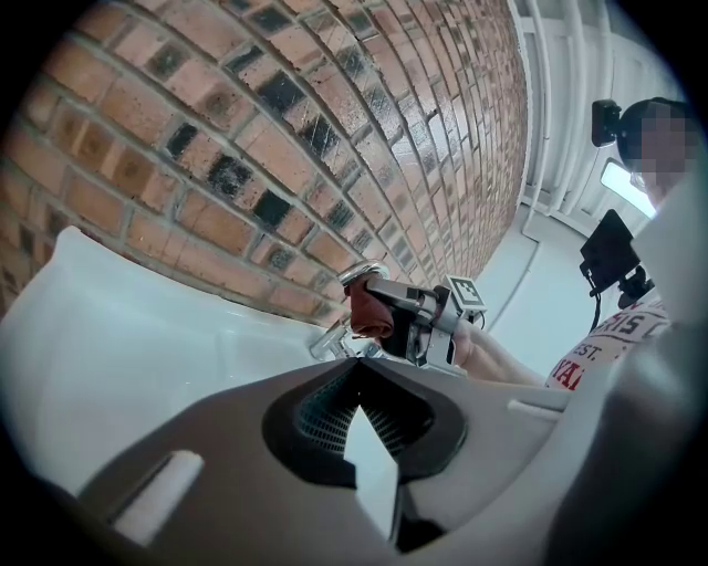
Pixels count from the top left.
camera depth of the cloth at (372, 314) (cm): 22
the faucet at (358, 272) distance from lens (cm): 26
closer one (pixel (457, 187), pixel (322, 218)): pixel (322, 218)
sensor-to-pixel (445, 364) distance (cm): 19
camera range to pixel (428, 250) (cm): 53
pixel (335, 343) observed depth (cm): 37
